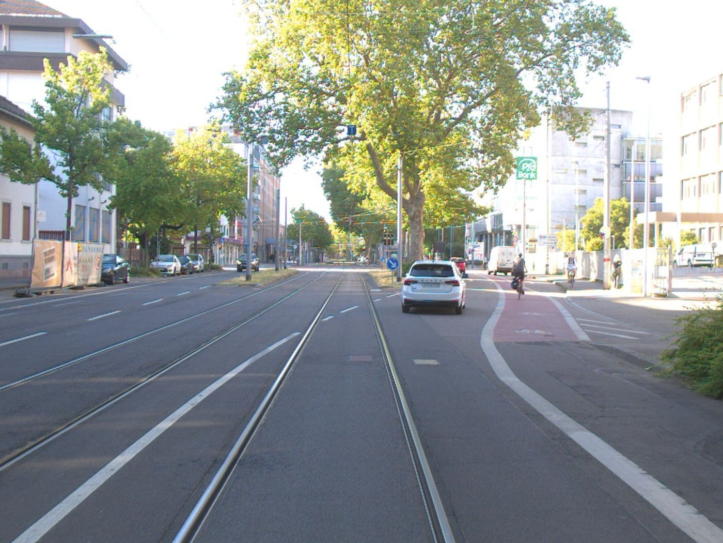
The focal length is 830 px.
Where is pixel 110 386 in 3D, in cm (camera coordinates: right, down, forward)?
(-296, 129, 1002)

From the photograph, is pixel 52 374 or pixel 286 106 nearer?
pixel 52 374

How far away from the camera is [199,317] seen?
20.6 meters

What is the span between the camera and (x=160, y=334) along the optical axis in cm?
1645

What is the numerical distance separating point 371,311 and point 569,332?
6928 millimetres

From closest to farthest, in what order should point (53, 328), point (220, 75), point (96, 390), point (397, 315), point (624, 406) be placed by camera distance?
point (624, 406), point (96, 390), point (53, 328), point (397, 315), point (220, 75)

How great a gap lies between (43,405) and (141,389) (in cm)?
126

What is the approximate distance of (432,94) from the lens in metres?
55.5

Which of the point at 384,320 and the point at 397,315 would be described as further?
the point at 397,315

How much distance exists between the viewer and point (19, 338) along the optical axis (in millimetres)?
15687

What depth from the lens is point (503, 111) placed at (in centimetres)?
4733

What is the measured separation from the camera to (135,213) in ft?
194

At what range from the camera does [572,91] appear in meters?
50.5

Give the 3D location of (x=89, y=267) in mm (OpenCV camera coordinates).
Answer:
(-12227, -180, 38122)

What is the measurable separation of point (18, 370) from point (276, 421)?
17.0 feet

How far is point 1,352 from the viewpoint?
13.5 m

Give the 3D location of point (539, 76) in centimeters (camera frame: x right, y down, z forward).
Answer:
(1153, -1203, 5329)

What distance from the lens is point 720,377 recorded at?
9.91m

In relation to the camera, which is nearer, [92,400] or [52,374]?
[92,400]

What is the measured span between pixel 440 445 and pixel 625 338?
1148 centimetres

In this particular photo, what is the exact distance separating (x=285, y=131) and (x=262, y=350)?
1537 inches

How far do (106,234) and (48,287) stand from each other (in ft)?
105

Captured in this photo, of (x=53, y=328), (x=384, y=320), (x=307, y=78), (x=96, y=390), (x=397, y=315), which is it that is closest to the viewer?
(x=96, y=390)
